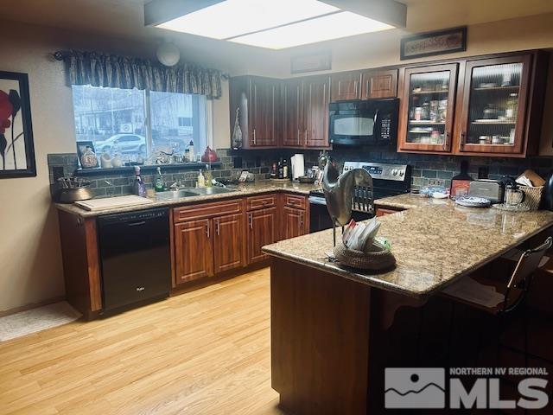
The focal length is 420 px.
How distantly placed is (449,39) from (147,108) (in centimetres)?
277

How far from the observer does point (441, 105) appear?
346cm

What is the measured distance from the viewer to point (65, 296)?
3627mm

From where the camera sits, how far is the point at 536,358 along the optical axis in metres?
2.63

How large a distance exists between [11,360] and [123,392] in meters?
0.91

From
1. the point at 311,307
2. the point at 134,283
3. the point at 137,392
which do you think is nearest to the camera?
the point at 311,307

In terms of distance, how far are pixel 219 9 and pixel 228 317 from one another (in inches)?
86.8

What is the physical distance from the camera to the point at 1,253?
3.29 meters

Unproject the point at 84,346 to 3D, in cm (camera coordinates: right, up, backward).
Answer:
(-133, -96, -287)

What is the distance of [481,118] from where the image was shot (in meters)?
3.26

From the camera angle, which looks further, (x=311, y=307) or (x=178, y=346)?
(x=178, y=346)

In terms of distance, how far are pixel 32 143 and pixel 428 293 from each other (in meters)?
3.21

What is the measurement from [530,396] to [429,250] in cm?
113

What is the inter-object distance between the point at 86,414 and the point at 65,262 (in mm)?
1699

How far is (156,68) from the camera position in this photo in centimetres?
389

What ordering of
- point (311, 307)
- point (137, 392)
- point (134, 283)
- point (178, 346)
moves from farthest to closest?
point (134, 283), point (178, 346), point (137, 392), point (311, 307)

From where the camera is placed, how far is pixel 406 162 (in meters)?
4.03

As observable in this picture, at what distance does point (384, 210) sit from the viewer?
352cm

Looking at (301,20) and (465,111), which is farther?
(465,111)

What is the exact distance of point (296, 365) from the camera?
2.11 metres

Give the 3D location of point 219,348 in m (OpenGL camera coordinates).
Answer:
(-0.39, -0.96, -2.83)

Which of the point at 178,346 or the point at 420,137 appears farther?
the point at 420,137

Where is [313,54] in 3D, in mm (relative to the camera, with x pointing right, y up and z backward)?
(389, 1626, -4402)
